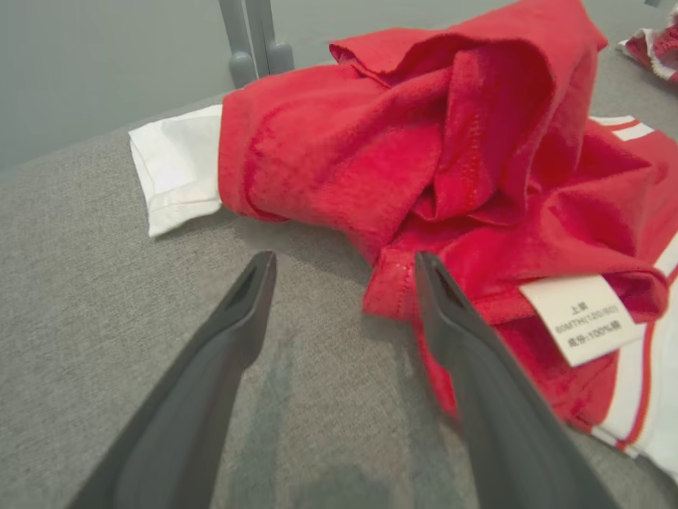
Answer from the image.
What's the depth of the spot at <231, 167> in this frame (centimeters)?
14.2 cm
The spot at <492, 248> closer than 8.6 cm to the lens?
no
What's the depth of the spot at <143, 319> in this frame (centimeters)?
14.9 cm
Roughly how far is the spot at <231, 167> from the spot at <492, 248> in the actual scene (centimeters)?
10.9 cm
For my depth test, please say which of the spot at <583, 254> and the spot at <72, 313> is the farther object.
the spot at <72, 313>
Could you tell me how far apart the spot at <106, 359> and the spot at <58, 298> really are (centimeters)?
4.4 cm
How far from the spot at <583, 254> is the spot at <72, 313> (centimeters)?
20.8 cm
